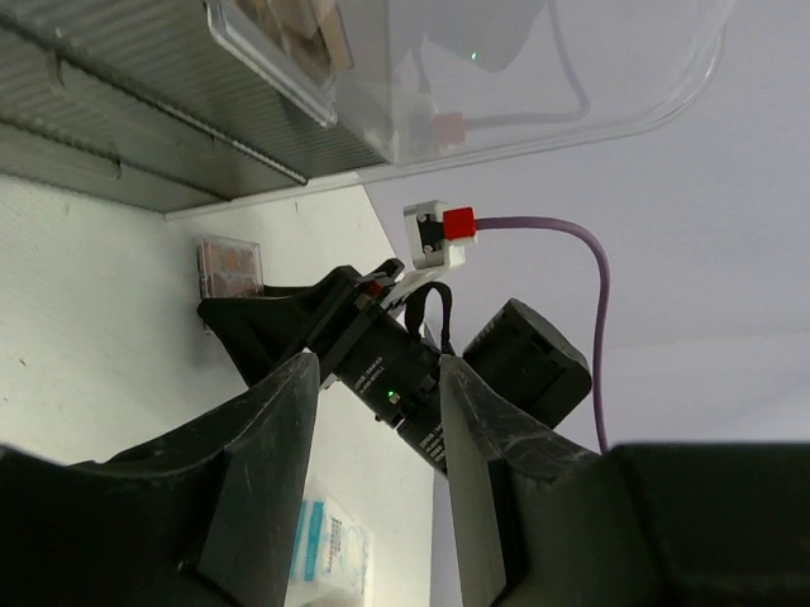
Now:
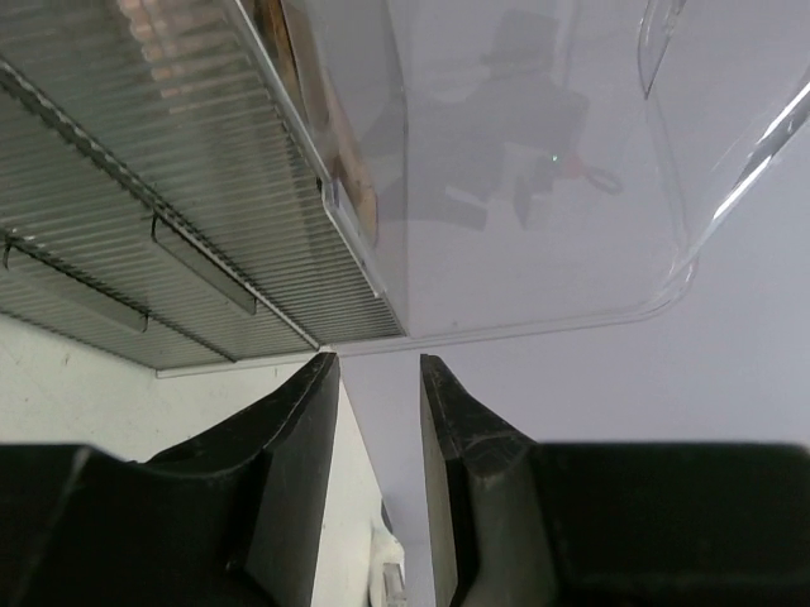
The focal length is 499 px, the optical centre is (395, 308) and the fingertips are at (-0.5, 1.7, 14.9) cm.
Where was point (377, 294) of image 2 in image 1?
[325, 123]
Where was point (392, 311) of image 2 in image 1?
[366, 141]
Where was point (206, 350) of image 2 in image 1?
[195, 192]
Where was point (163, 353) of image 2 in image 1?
[157, 197]
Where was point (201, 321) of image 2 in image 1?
[174, 164]
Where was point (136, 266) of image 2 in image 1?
[72, 114]
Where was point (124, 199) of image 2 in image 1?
[12, 42]
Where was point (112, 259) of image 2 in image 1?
[47, 109]
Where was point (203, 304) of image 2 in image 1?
[163, 147]
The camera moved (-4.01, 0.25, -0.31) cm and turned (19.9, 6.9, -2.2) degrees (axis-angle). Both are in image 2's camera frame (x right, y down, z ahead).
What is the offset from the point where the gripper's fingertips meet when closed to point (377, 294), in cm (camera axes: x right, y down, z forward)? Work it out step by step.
Same point in image 1: (325, 123)
Lens distortion: small
Corrected for the turn = (325, 123) rotated by (-19.9, -6.9, 2.2) degrees = (272, 299)
Disparity in x = 272 - 377 = -105 px
Pixels from centre = 272 - 395 = -123 px
Depth = (focal length · move right - pixels from centre · move ahead) / disparity = (499 · (-4.01) - (-123) · (-0.31)) / (-105) = (-2000.99 - 38.13) / (-105) = -2039.12 / (-105) = 19.4 cm
Right of the camera = (x - centre x) · depth / focal length = (377 - 395) · 19.4 / 499 = -0.7 cm
Down from the camera = (y - centre y) · depth / focal length = (294 - 308) · 19.4 / 499 = -0.5 cm
From the fingertips = (right, down, depth) - fingertips = (-0.7, -0.5, 19.4) - (-0.5, 1.7, 14.9) = (-0.2, -2.2, 4.5) cm
Is that point where the fingertips would close? no
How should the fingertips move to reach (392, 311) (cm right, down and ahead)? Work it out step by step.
Same point in image 1: (366, 141)
Lens distortion: small
Corrected for the turn = (366, 141) rotated by (-19.9, -6.9, 2.2) degrees = (310, 317)
Disparity in x = 310 - 392 = -82 px
Pixels from centre = 310 - 395 = -85 px
Depth = (focal length · move right - pixels from centre · move ahead) / disparity = (499 · (-4.01) - (-85) · (-0.31)) / (-82) = (-2000.99 - 26.35) / (-82) = -2027.34 / (-82) = 24.7 cm
Right of the camera = (x - centre x) · depth / focal length = (392 - 395) · 24.7 / 499 = -0.1 cm
Down from the camera = (y - centre y) · depth / focal length = (311 - 308) · 24.7 / 499 = 0.1 cm
From the fingertips = (right, down, depth) - fingertips = (-0.1, 0.1, 24.7) - (-0.5, 1.7, 14.9) = (0.4, -1.6, 9.8) cm
Is that point where the fingertips would close? no
